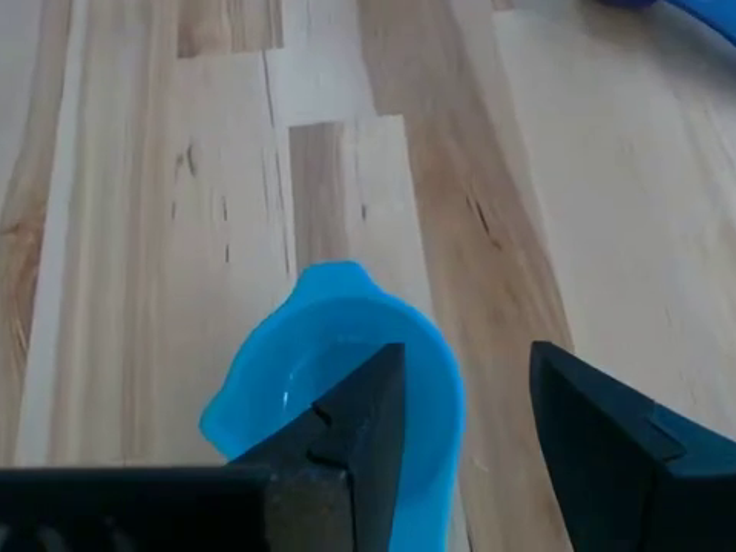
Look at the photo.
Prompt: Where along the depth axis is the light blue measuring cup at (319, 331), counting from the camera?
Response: approximately 14.1 centimetres

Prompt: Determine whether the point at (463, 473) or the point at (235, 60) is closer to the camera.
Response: the point at (463, 473)

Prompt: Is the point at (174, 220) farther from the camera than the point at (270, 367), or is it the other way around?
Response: the point at (174, 220)

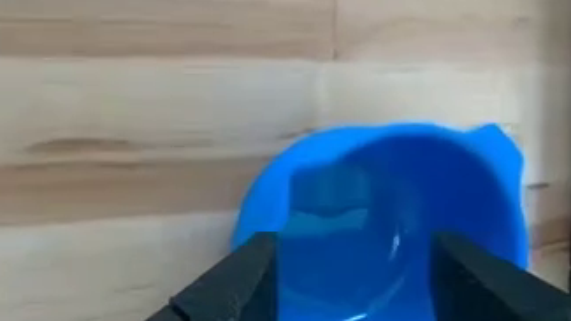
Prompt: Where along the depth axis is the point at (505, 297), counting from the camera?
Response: approximately 7.6 centimetres

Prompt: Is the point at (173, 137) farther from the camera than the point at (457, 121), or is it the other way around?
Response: the point at (457, 121)

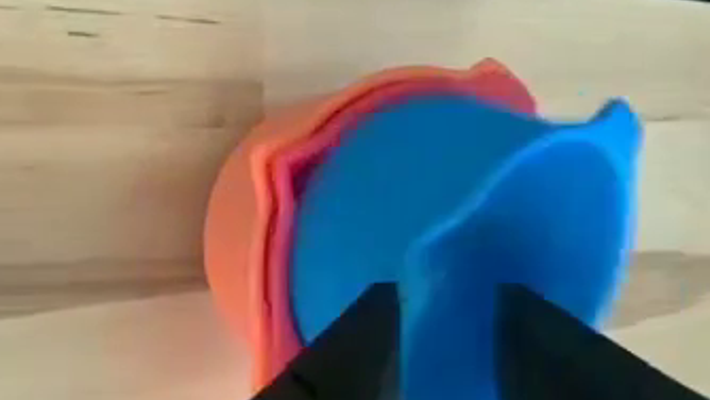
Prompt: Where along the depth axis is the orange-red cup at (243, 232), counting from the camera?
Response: approximately 15.0 centimetres

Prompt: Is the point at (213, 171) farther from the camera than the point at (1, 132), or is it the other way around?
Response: the point at (213, 171)

